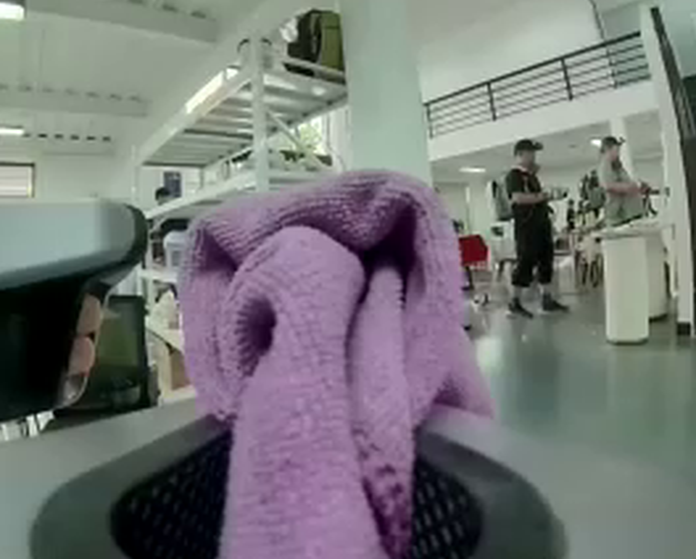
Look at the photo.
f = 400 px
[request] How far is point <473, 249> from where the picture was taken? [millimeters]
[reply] 5371mm
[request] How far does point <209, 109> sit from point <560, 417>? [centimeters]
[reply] 218.2cm
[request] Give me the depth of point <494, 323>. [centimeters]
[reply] 364.9cm
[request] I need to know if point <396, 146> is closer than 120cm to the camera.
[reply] No
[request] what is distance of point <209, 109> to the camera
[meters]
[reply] 1.698m
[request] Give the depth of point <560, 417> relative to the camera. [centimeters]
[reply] 174.8cm
